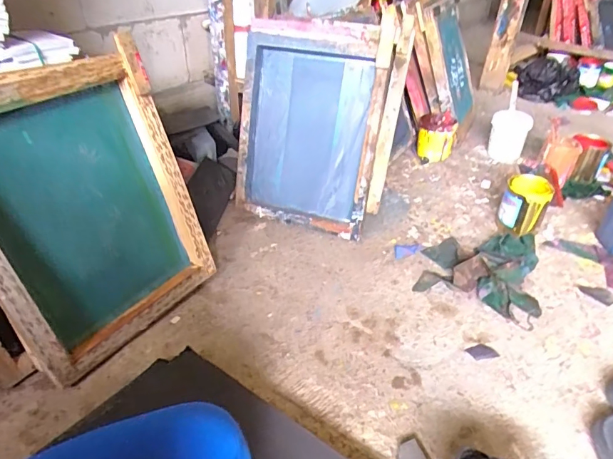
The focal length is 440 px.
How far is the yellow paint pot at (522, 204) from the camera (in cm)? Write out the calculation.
Endpoints: (541, 176), (512, 233)
Real size ~ 16.6 cm
Size in the image = sqrt((541 - 512)**2 + (233 - 176)**2) = 64 px
Distance = focal length * real size / size in the image = 440 * 16.6 / 64 = 114.1 cm
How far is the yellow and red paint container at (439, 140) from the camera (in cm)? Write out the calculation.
Endpoints: (435, 113), (435, 162)
Real size ~ 17.1 cm
Size in the image = 162 - 113 = 49 px
Distance = focal length * real size / size in the image = 440 * 17.1 / 49 = 153.6 cm
